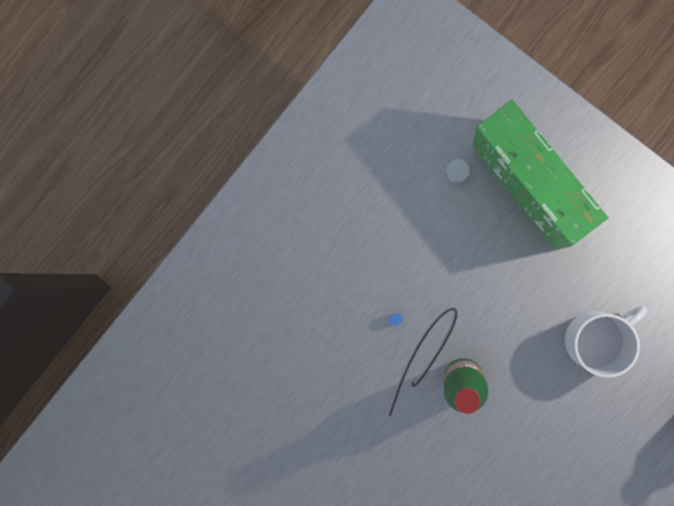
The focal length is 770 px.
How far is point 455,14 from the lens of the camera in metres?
1.197

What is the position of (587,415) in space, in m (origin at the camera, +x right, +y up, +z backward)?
(0.374, -0.242, -1.149)

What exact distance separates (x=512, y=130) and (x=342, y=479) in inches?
23.10

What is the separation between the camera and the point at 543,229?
1130mm

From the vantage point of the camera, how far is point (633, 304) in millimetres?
1145

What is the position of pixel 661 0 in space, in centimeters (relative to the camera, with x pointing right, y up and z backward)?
(77.7, 60.4, -183.8)

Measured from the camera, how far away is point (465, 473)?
117.2cm

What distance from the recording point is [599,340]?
3.762 feet

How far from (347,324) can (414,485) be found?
0.265 m

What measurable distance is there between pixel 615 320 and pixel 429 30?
52.3 centimetres

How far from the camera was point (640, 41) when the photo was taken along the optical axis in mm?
1842

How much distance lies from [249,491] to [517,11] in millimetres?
1308

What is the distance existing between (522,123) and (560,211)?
0.126 meters

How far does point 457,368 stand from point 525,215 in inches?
10.78

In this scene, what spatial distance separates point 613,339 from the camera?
45.03 inches

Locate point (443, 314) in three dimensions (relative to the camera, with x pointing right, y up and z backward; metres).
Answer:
(0.164, -0.094, -1.181)

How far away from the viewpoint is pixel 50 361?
2015 mm

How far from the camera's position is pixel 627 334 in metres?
1.105
